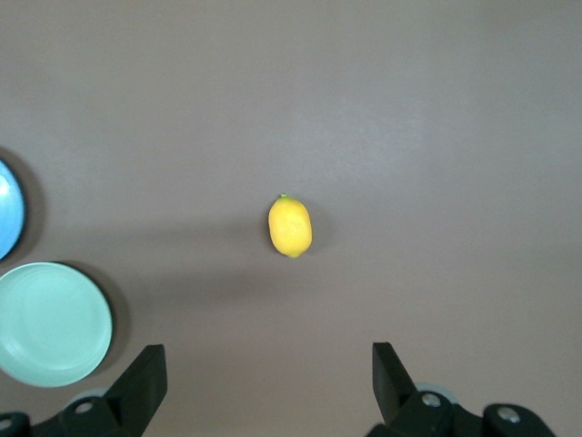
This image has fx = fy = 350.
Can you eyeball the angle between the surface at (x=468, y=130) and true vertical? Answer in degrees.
90 deg.

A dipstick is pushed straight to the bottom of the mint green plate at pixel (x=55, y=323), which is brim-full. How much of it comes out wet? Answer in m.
0.01 m.

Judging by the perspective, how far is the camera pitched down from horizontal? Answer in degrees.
84 deg.

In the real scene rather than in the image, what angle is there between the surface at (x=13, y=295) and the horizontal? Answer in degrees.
16 deg.

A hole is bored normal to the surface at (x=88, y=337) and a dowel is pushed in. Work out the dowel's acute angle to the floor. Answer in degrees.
85 deg.

